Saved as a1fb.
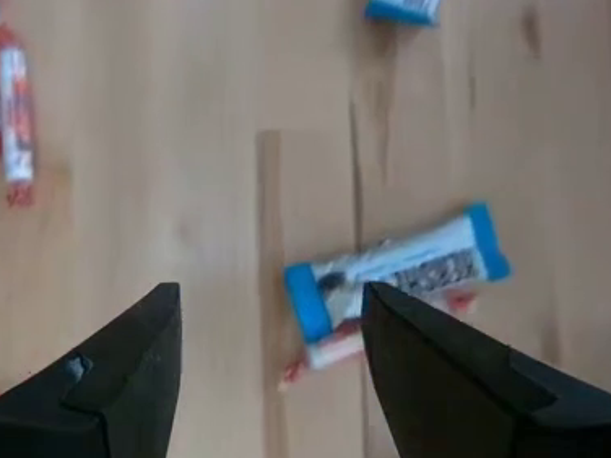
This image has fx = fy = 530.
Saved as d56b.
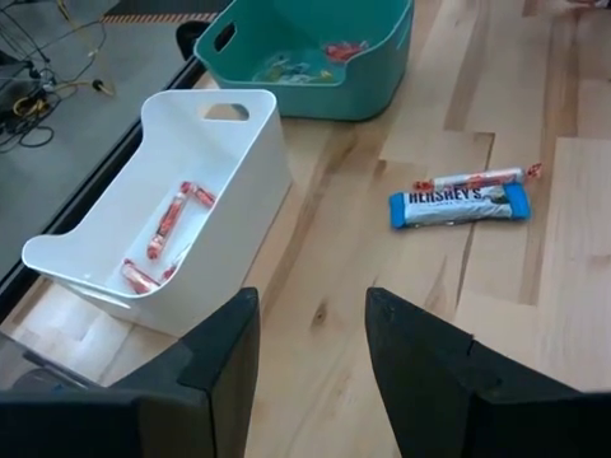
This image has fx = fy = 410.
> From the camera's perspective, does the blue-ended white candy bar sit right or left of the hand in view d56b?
right
